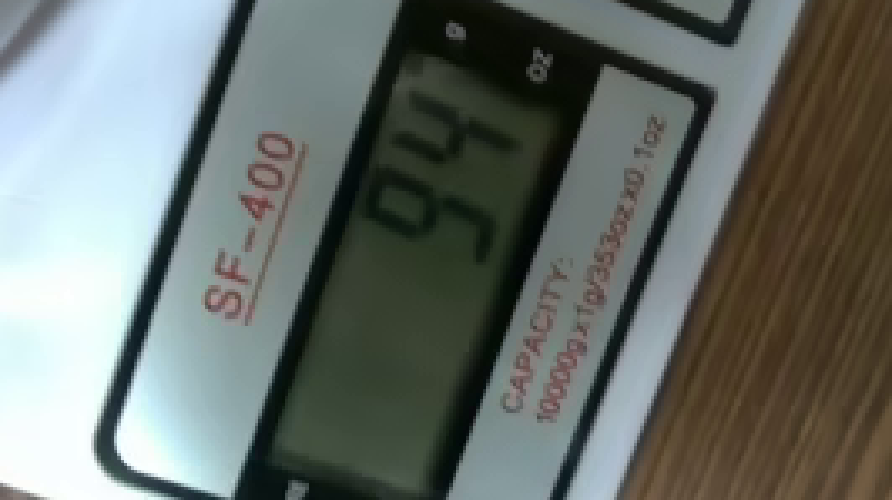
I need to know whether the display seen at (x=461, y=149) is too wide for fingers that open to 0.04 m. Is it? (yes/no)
No
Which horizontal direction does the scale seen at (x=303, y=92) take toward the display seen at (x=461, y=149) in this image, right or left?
Right
